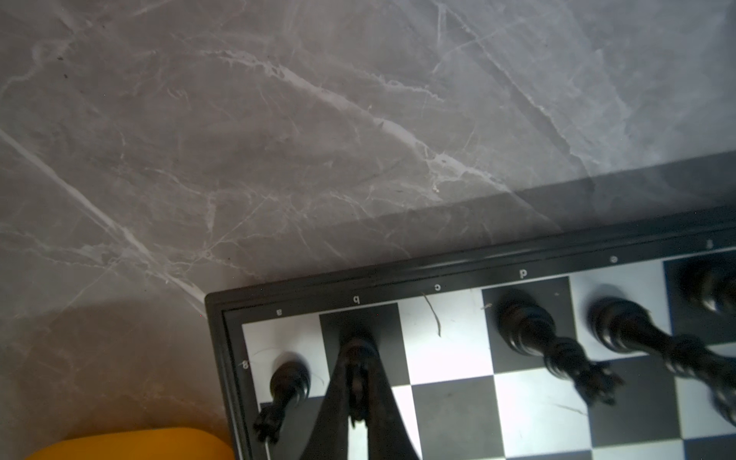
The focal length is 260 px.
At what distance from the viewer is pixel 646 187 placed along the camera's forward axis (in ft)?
0.396

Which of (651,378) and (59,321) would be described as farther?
(59,321)

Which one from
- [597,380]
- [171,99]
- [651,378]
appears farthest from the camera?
[171,99]

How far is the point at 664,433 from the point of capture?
107 millimetres

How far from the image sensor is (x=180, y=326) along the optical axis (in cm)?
14.4

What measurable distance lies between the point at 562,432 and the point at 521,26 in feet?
0.560

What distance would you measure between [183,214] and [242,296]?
5.9 centimetres

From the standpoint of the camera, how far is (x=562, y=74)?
0.121m

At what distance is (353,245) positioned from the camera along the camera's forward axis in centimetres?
13.3

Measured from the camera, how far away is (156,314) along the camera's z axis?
14.4 centimetres

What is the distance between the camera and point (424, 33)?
0.409 ft

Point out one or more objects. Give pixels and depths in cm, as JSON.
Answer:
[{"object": "black rook", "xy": [288, 382], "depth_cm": 11.0}, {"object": "black queen", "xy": [525, 326], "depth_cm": 9.8}]

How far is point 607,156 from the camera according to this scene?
121 mm

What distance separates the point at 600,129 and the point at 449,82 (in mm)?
74

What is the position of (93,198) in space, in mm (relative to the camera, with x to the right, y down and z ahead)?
(-148, -14, 143)

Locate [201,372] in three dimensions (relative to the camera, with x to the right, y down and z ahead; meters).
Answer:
(-0.088, 0.077, 0.144)

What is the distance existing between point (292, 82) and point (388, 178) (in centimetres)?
6.7

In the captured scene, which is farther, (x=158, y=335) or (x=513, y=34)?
(x=158, y=335)
